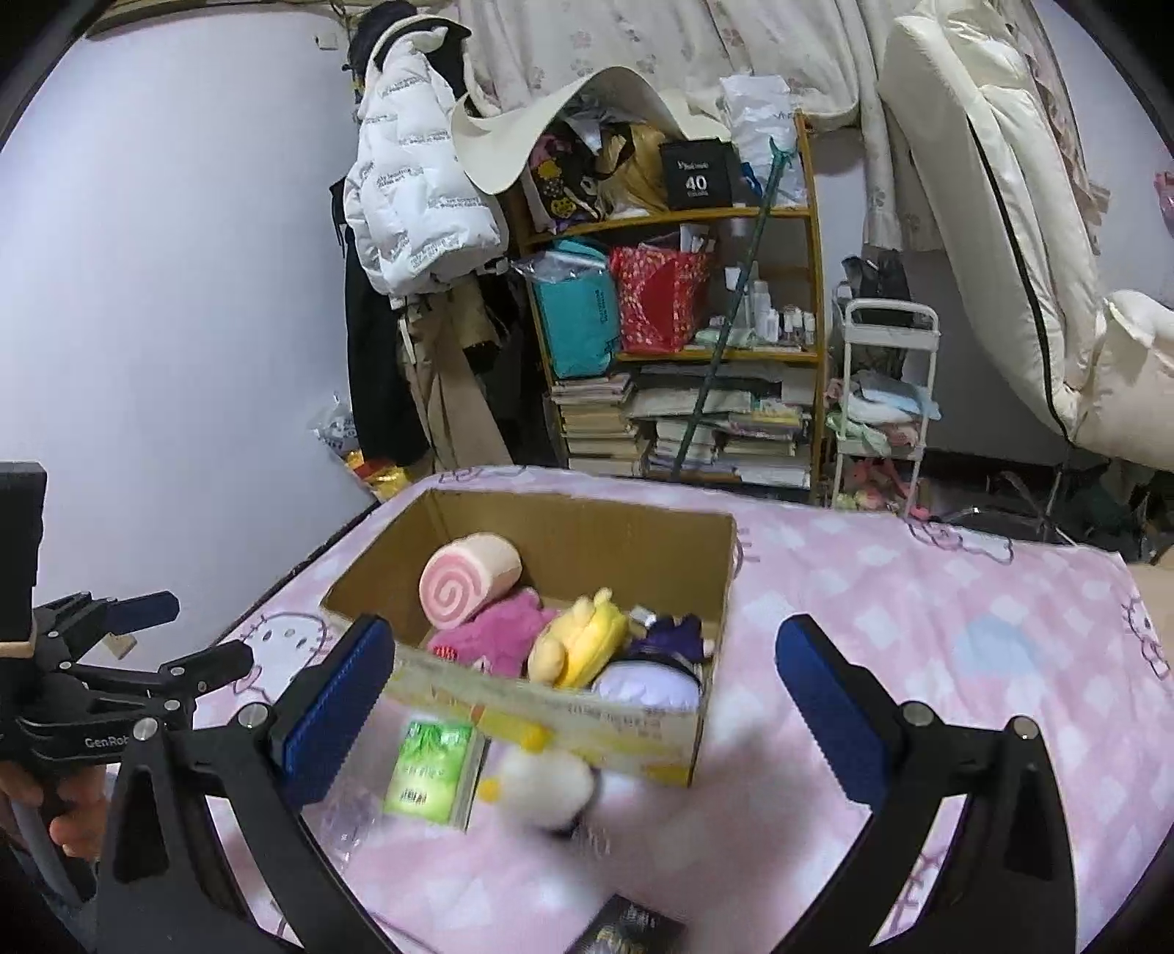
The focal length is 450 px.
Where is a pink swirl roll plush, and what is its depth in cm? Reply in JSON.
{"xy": [470, 576], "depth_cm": 31.5}
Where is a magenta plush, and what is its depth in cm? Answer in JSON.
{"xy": [491, 634], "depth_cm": 30.6}
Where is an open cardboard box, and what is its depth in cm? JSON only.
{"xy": [588, 715], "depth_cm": 19.5}
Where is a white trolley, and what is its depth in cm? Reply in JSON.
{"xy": [889, 337], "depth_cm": 64.2}
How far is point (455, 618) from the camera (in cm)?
32.4
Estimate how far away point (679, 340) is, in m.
0.982
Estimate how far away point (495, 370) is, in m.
1.210
